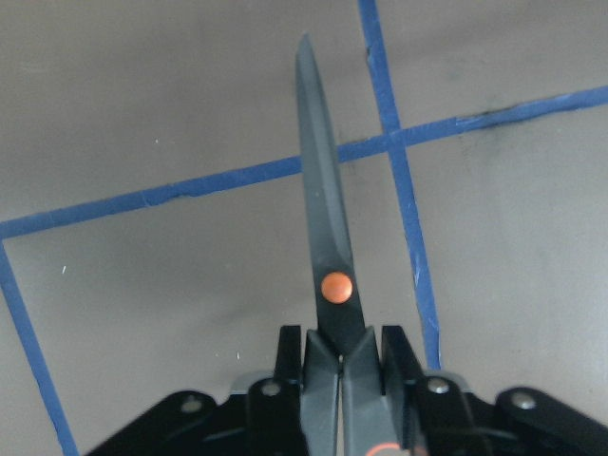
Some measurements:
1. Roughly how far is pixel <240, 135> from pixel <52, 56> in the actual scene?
4.4in
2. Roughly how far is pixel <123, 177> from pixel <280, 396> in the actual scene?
7.5in
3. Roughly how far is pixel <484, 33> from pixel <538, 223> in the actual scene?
4.6in
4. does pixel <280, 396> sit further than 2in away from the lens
Yes
